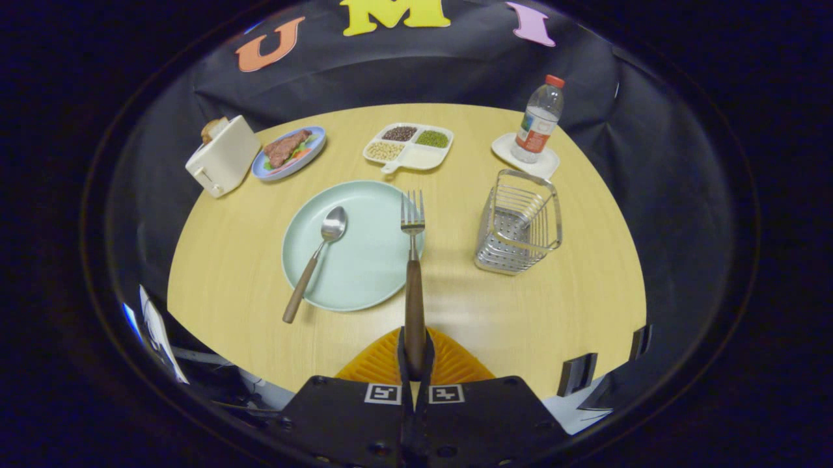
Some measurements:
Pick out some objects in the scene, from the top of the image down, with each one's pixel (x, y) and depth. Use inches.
1. plastic bottle: [544, 109], 9.3 in
2. blue oval plate: [314, 143], 15.6 in
3. meat: [278, 151], 14.3 in
4. white divided tray: [413, 155], 14.4 in
5. white small tray: [548, 162], 14.2 in
6. metal wire basket: [520, 220], 11.2 in
7. spoon with wooden handle: [333, 227], 11.2 in
8. light green plate: [366, 266], 10.5 in

